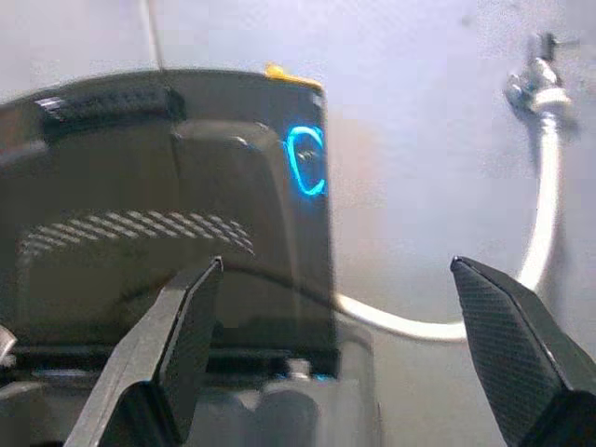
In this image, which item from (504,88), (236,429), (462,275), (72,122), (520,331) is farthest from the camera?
(504,88)

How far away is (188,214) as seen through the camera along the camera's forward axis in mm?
382

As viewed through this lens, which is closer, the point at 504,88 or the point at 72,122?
the point at 72,122

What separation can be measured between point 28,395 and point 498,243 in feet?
1.93

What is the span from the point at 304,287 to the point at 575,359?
299mm

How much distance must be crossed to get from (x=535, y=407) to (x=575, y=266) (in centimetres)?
53.6

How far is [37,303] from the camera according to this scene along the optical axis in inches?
16.82

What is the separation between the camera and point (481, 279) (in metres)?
0.10

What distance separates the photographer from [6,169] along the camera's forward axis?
421mm

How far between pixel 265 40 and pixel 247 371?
440 millimetres

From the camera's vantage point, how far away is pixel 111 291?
0.42 m

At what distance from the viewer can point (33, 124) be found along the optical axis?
0.41 meters

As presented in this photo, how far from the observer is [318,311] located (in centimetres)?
35.8

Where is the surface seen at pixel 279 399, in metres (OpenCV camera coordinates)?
(-0.016, 0.158, 0.328)

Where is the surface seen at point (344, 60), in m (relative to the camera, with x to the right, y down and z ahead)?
(0.064, -0.221, 0.528)

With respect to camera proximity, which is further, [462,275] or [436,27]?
[436,27]

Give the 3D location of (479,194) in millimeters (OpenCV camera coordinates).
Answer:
(247, -33, 514)

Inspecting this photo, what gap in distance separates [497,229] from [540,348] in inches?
19.51

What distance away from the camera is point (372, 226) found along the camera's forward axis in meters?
0.54

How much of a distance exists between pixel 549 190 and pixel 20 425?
607 millimetres

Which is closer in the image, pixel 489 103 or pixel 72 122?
pixel 72 122

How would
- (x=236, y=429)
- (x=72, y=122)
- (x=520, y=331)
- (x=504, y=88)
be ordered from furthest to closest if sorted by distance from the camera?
1. (x=504, y=88)
2. (x=72, y=122)
3. (x=236, y=429)
4. (x=520, y=331)

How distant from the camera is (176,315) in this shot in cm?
8.1
